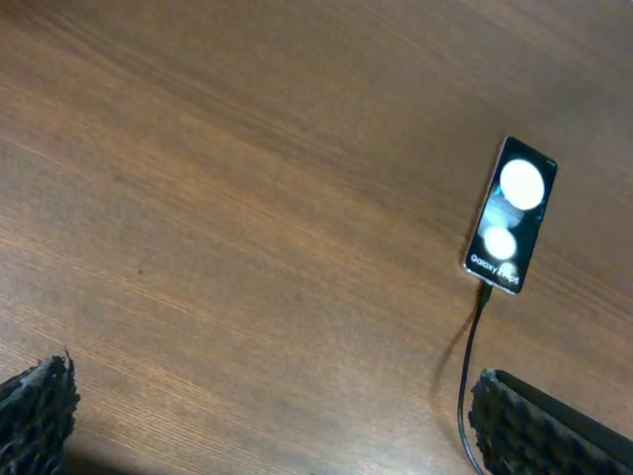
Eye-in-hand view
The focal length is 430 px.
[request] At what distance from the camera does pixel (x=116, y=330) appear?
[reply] Around 343 millimetres
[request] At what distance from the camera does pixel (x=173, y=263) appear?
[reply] Around 365 millimetres
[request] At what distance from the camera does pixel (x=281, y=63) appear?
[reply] Around 429 millimetres
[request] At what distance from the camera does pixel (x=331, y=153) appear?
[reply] Around 429 millimetres
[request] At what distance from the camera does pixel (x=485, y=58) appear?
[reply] Around 508 millimetres
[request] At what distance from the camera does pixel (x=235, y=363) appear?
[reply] Around 368 millimetres
